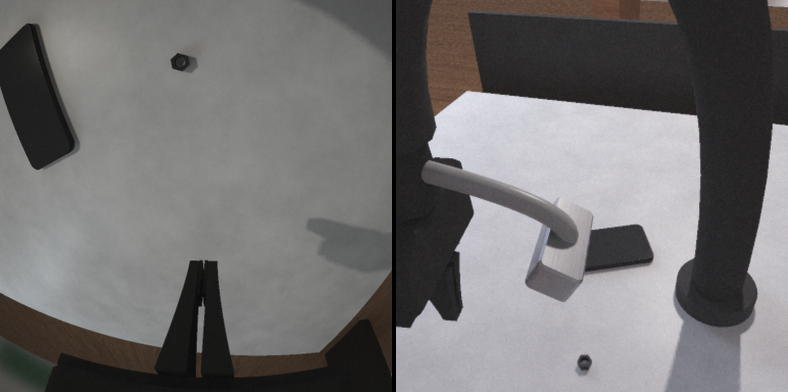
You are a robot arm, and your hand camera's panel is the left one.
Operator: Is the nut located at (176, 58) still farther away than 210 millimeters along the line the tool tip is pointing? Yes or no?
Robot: No.
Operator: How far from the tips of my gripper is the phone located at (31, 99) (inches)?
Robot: 8.6 inches.
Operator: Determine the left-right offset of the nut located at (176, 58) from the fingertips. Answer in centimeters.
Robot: 2.3 centimeters to the left.
